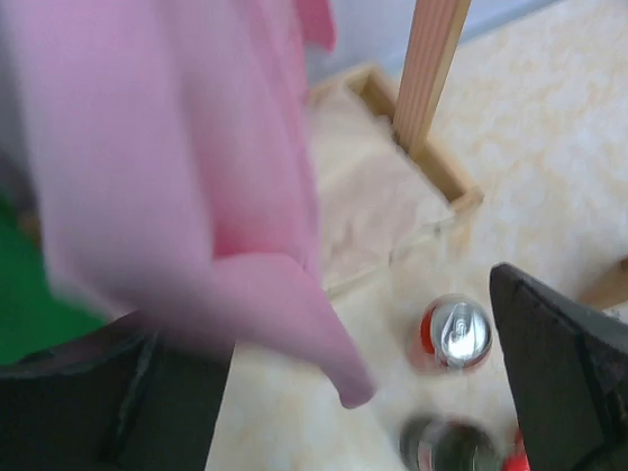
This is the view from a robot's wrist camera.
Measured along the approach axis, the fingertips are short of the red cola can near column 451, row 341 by 7.9 centimeters.
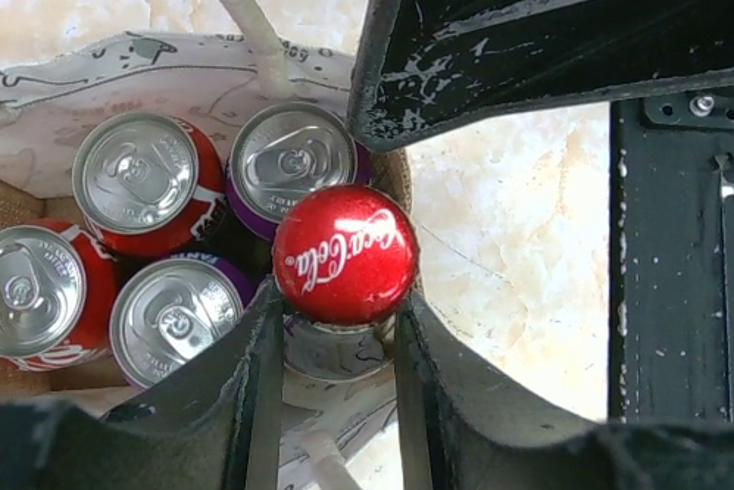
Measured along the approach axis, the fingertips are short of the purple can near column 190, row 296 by 4.7 centimeters.
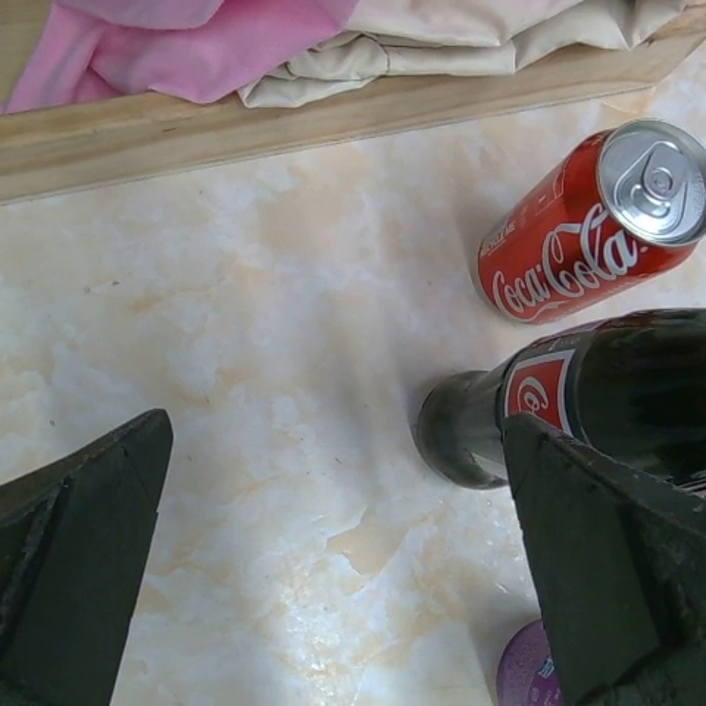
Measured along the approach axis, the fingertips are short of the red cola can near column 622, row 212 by 10.2 centimeters.
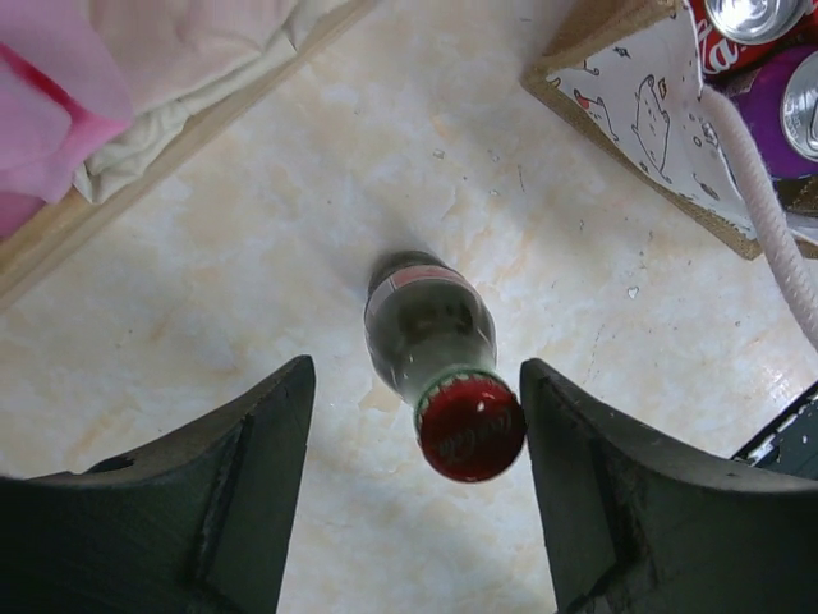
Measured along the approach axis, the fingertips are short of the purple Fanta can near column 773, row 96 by 15.4 centimeters.
